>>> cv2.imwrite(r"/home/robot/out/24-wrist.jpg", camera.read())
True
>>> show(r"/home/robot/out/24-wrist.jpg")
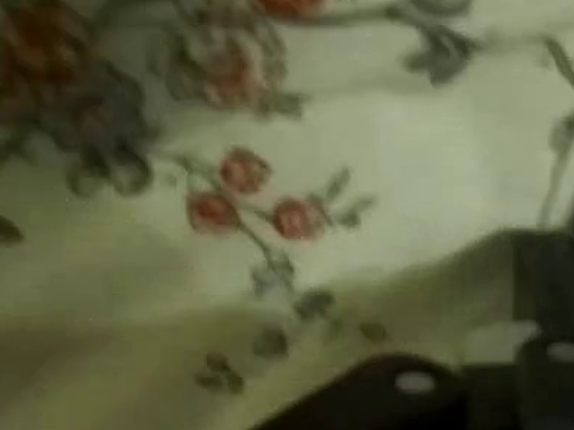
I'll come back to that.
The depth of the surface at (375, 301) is 0.162 m.
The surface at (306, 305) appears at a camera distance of 0.162 m.
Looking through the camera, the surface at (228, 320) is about 0.163 m away.
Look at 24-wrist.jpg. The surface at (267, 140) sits 0.155 m from the camera.
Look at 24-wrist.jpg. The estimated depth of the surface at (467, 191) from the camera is 0.158 m.
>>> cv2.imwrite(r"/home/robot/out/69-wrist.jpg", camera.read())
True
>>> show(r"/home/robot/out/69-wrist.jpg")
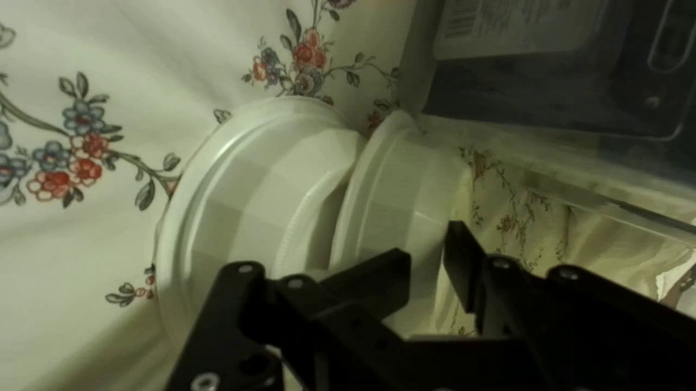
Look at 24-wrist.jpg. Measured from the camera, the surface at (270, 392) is 0.167 m away.
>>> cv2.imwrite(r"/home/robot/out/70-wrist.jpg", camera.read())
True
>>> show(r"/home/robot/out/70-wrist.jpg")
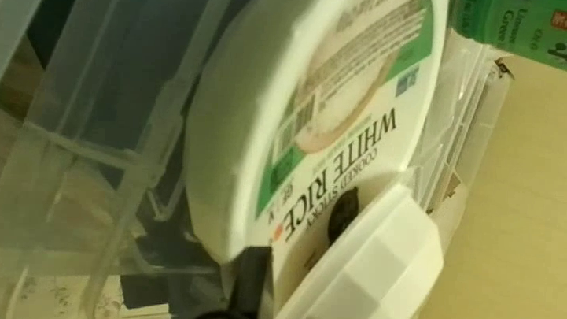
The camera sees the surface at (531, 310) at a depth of 1.663 m.
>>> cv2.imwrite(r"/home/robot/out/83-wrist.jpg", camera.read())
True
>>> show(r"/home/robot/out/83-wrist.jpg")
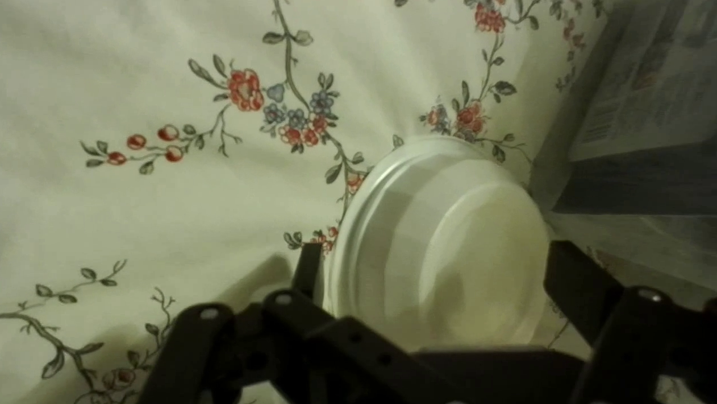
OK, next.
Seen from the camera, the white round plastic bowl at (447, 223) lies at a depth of 0.162 m.
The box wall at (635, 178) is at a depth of 0.222 m.
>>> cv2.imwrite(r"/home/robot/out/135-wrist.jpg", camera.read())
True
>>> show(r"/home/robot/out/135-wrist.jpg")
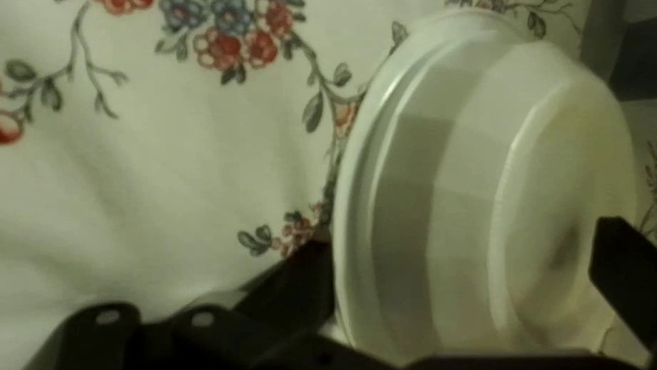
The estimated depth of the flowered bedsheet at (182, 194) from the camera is 0.112 m.
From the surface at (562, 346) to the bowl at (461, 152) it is 0.070 m.
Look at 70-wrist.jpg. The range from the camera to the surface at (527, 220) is 1.743 m.
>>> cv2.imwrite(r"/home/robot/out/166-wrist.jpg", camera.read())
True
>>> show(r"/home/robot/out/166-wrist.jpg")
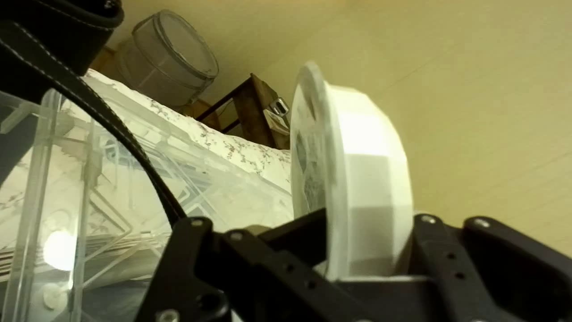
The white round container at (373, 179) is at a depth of 0.115 m.
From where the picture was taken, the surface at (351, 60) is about 2.038 m away.
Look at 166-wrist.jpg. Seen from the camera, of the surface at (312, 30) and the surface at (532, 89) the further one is the surface at (312, 30).
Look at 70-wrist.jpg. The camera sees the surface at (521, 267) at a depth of 1.711 m.
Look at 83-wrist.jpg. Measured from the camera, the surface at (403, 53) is 0.192 m away.
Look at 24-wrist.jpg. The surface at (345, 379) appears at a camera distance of 0.122 m.
